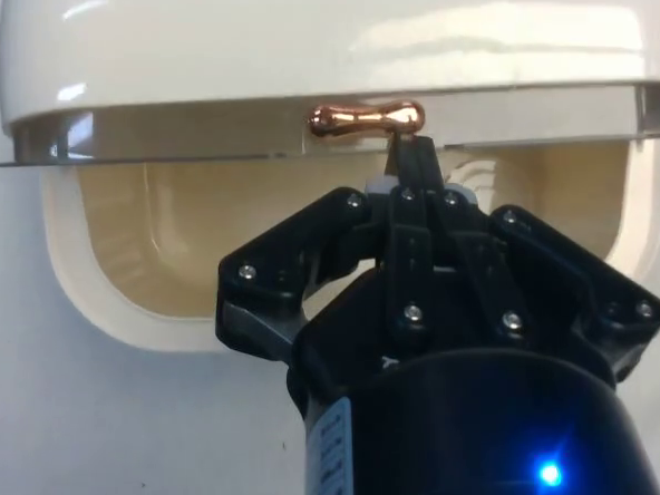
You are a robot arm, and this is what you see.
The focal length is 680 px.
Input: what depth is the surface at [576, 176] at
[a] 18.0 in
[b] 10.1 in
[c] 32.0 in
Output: [a]
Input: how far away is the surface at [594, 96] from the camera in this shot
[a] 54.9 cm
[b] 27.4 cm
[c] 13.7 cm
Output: [b]
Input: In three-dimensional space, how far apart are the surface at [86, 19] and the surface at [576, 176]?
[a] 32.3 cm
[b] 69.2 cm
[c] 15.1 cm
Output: [a]
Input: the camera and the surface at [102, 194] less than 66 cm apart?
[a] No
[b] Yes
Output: [b]
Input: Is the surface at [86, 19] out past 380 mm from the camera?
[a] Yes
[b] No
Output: [b]
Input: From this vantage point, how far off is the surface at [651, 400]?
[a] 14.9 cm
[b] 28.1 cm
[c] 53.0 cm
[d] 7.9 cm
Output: [c]
